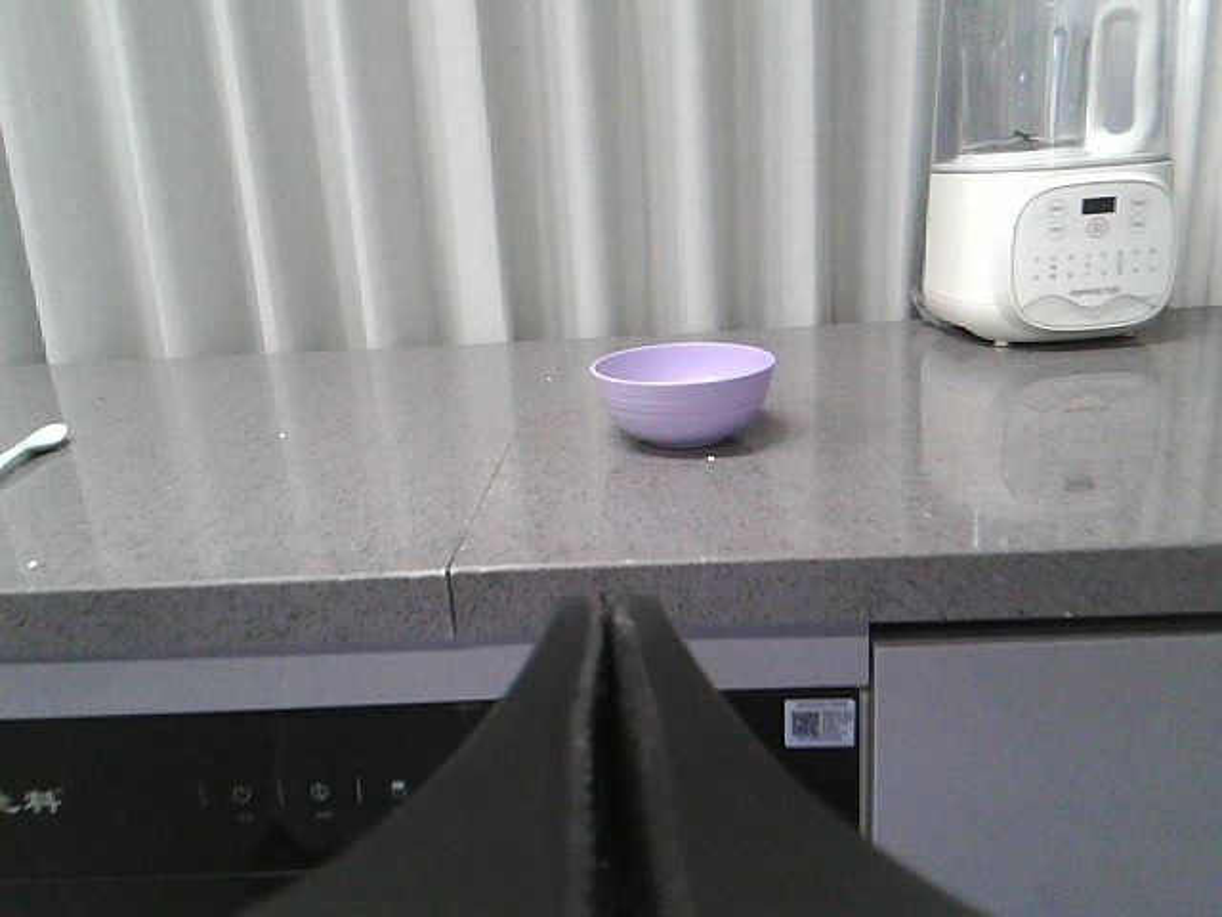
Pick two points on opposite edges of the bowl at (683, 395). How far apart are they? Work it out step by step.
True size ≈ 11.3 cm
Edge pixels: (602, 395), (766, 395)
Size in pixels = 766 - 602 = 164 px
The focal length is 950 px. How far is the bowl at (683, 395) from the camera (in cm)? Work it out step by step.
Depth = focal length * true size / size in pixels = 950 * 11.3 / 164 = 65.5 cm
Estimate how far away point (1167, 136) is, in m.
0.868
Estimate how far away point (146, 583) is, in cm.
51.1
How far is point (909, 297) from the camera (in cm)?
108.3
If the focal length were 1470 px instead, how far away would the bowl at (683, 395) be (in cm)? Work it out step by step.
Depth = focal length * true size / size in pixels = 1470 * 11.3 / 164 = 101.3 cm
